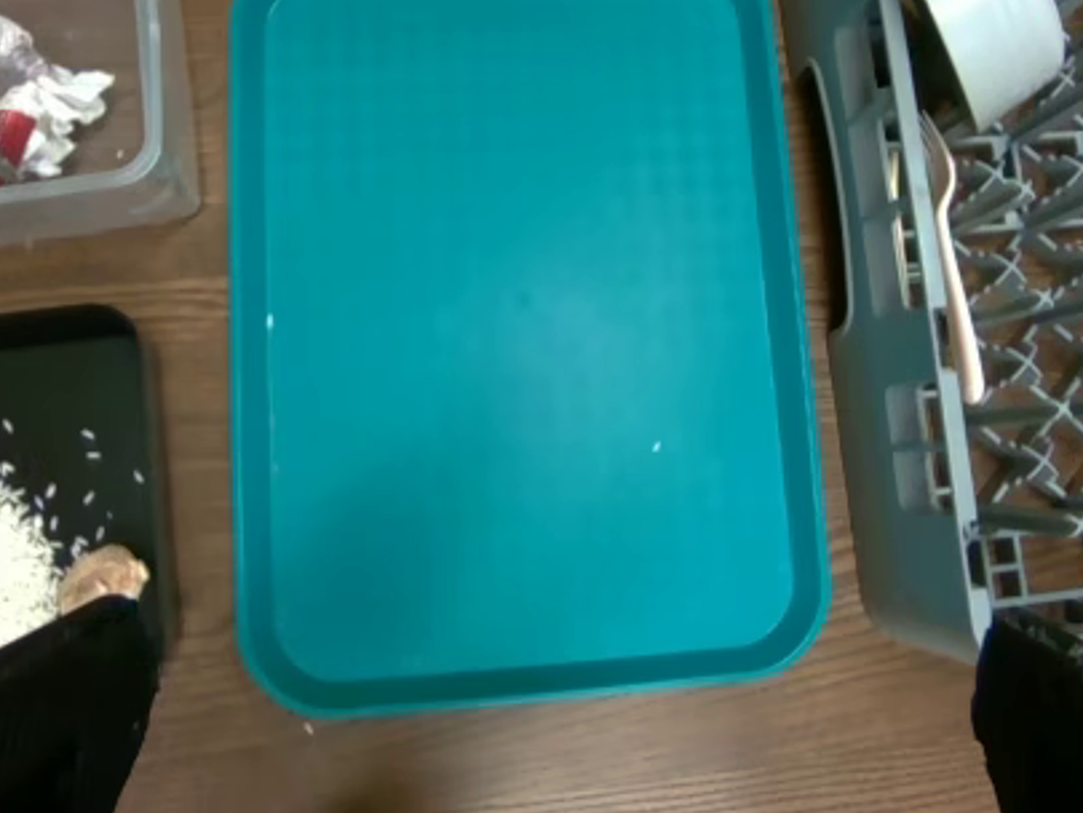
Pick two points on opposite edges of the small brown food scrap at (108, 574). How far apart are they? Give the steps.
True size ≈ 4.2 cm
Opposite edges: (60, 586), (146, 566)
Size in pixels = √((146 − 60)² + (586 − 566)²) = 88 px
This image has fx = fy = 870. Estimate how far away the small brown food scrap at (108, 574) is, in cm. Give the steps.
Distance = focal length × true size ÷ size in pixels = 870 × 4.2 ÷ 88 = 41.5 cm
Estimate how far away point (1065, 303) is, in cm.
48.8
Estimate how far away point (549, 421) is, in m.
0.467
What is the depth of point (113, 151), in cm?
46.7
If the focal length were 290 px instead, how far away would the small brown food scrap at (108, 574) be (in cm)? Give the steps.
Distance = focal length × true size ÷ size in pixels = 290 × 4.2 ÷ 88 = 13.8 cm
